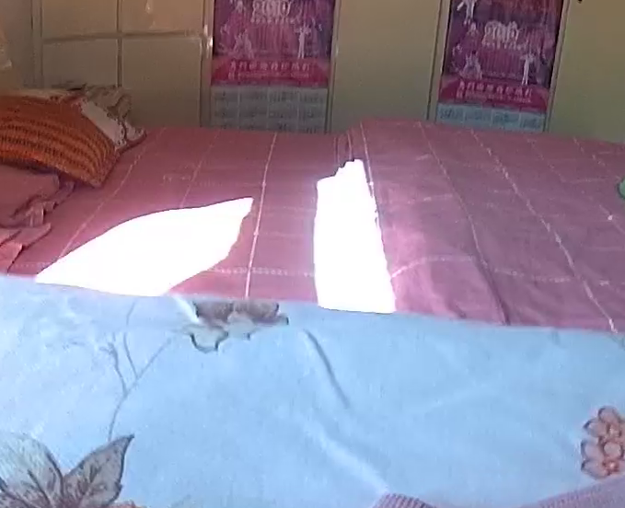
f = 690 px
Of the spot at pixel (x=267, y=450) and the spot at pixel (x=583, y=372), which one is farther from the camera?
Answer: the spot at pixel (x=583, y=372)
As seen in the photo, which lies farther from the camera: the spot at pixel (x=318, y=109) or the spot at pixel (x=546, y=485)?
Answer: the spot at pixel (x=318, y=109)
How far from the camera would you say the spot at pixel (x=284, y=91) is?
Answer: ~216cm
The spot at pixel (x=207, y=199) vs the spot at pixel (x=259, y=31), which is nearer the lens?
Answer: the spot at pixel (x=207, y=199)
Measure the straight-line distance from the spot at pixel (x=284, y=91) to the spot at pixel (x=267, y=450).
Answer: ~205cm
